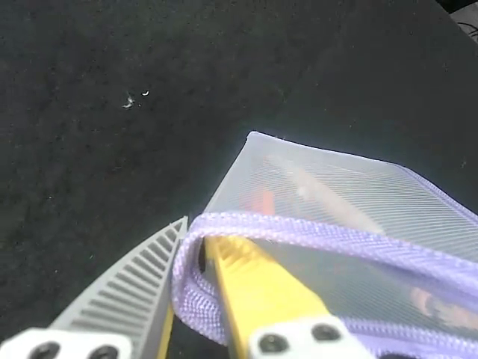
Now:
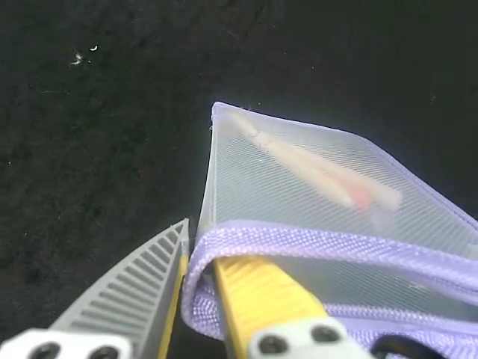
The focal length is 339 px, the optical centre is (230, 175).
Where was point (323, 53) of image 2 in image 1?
[364, 113]
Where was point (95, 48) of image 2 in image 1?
[146, 93]
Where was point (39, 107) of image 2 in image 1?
[86, 145]
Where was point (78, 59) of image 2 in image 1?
[129, 102]
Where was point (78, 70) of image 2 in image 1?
[128, 113]
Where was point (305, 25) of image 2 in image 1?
[348, 86]
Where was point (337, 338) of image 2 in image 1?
on the gripper
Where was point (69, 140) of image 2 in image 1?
[110, 179]
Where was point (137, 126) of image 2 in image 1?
[178, 171]
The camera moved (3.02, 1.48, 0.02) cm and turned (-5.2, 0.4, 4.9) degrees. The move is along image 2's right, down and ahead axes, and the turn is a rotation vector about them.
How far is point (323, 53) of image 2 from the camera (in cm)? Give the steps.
In image 1: (364, 113)
Lens distortion: small
Corrected for the turn = (364, 113) rotated by (5.2, -0.4, -4.9) degrees = (357, 69)
Parallax in x = 357 - 323 = 34 px
Pixels from centre = 357 - 230 = 127 px
Depth = (focal length · move right - pixels from centre · move ahead) / parallax = (339 · 3.02 - 127 · 0.02) / 34 = (1023.78 - 2.54) / 34 = 1021.24 / 34 = 30.0 cm
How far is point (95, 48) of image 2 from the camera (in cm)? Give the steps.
In image 1: (146, 93)
Lens distortion: small
Corrected for the turn = (146, 93) rotated by (5.2, -0.4, -4.9) degrees = (133, 67)
Parallax in x = 133 - 95 = 38 px
Pixels from centre = 133 - 230 = -97 px
Depth = (focal length · move right - pixels from centre · move ahead) / parallax = (339 · 3.02 - (-97) · 0.02) / 38 = (1023.78 - (-1.94)) / 38 = 1025.72 / 38 = 27.0 cm
